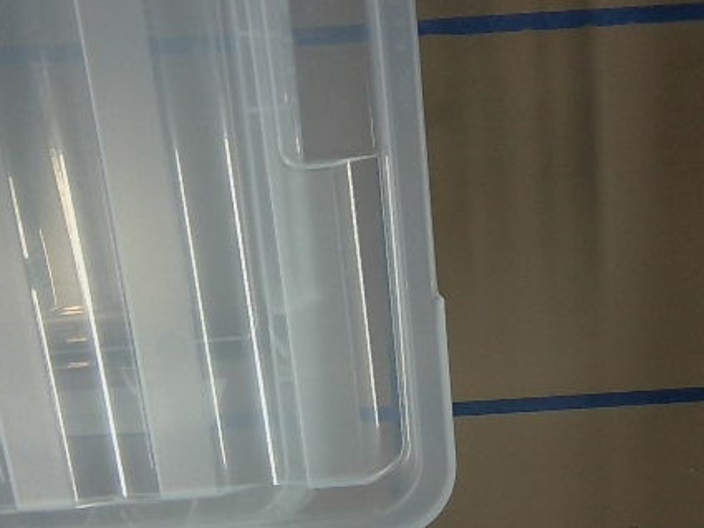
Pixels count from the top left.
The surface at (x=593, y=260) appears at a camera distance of 483 mm.
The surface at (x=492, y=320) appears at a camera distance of 492 mm.
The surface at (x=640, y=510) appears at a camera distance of 521 mm.
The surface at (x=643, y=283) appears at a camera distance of 486 mm.
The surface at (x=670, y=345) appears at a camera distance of 495 mm.
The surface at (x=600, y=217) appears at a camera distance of 477 mm.
